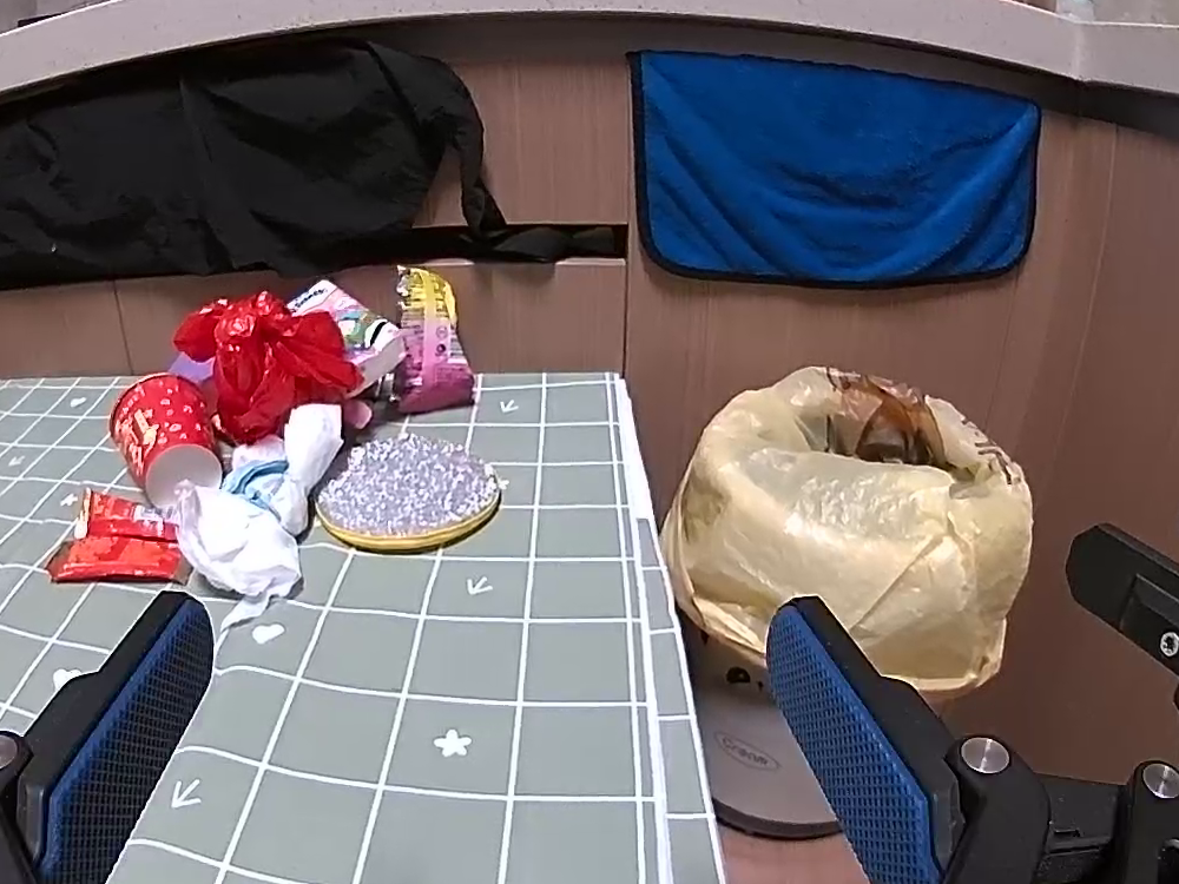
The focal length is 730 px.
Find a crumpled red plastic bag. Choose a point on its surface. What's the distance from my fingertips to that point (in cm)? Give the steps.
Where the fingertips would meet: pixel (487, 582), depth ≈ 13.1 cm
Crumpled red plastic bag: pixel (265, 358), depth ≈ 39.6 cm
Forward = object depth - fingertip depth = 39.6 - 13.1 = 26.5 cm
Right of the fingertips ≈ -12.6 cm
Down from the fingertips ≈ -5.4 cm
Straight-line distance = √(forward² + right² + down²) = √(26.5² + (-12.6)² + (-5.4)²) = 29.8 cm
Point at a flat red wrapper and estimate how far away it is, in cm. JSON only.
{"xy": [111, 551], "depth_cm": 37.0}
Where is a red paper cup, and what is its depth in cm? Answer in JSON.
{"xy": [165, 429], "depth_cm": 41.2}
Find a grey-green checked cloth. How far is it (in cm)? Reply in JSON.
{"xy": [440, 789], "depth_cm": 24.7}
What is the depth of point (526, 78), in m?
0.493
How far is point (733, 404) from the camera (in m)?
0.509
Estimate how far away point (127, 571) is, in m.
0.355
